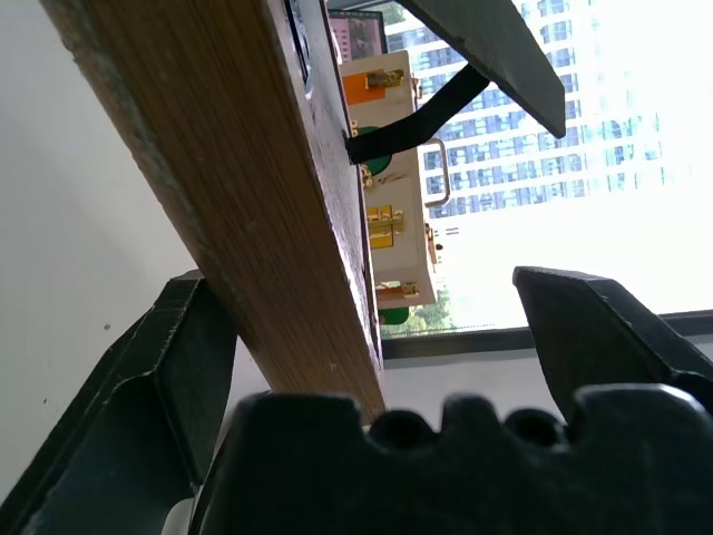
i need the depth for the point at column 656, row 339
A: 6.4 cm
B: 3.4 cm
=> A
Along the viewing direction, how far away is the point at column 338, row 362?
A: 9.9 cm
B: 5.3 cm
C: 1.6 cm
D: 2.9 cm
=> A
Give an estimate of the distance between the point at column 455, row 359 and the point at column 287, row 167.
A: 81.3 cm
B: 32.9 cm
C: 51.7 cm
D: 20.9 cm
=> A
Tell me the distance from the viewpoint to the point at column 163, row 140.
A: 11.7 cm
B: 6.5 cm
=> B
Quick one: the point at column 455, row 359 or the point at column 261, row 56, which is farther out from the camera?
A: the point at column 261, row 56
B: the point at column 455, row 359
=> B
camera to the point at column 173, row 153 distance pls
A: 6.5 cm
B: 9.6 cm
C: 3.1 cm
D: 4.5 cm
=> A
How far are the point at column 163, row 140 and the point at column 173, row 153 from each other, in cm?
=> 0.2 cm
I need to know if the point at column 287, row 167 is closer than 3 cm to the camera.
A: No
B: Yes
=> A
